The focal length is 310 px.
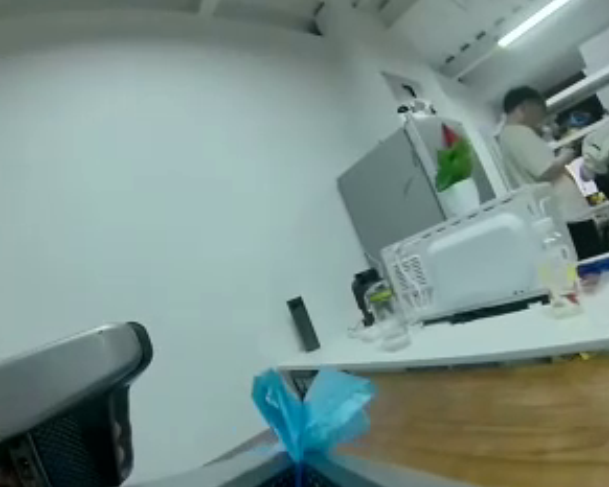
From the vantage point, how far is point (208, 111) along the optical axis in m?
1.400

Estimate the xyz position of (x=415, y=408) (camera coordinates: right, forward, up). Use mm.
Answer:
(183, 452, -265)

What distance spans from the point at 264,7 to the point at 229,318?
201.9 centimetres

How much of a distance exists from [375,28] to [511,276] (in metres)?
2.259

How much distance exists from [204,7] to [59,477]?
6.867 ft

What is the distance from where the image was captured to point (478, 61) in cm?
296.2

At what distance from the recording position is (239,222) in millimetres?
1292

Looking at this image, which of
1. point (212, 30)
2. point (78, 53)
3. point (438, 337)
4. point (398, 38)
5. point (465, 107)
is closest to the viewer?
point (438, 337)

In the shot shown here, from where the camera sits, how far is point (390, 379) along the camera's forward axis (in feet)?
2.057

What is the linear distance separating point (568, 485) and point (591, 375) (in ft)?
0.660

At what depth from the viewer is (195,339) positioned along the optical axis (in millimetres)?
1043

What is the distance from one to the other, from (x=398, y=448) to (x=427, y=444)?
0.041 metres

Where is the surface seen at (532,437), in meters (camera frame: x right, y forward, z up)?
(0.253, 0.259, -0.204)

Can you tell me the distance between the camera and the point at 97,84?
45.81 inches

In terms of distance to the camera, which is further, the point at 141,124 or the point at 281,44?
the point at 281,44

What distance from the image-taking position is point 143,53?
4.358ft

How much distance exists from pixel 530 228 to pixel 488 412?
1.369 feet

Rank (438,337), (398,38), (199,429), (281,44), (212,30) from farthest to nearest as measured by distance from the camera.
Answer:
(398,38) > (281,44) > (212,30) > (199,429) > (438,337)

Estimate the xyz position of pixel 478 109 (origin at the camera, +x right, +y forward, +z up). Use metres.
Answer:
(2.007, 3.351, 1.609)

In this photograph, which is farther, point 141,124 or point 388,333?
point 141,124

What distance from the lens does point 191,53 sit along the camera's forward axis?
57.78 inches

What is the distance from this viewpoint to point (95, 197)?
40.44 inches

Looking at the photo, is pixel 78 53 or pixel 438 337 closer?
pixel 438 337
